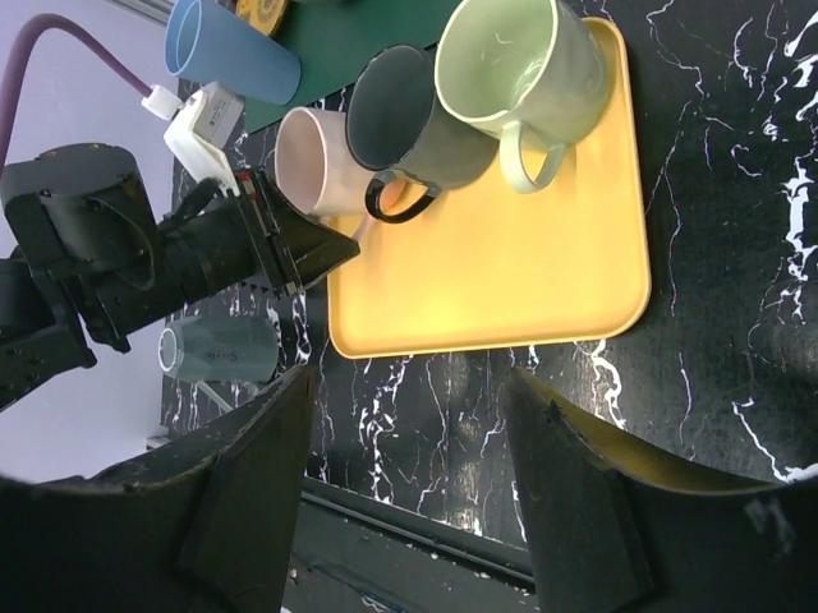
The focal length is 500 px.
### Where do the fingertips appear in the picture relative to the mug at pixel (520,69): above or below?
below

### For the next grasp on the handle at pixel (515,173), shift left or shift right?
right

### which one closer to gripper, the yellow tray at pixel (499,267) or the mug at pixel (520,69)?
the yellow tray

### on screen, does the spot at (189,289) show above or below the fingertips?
above

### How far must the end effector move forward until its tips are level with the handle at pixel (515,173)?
17.0 cm

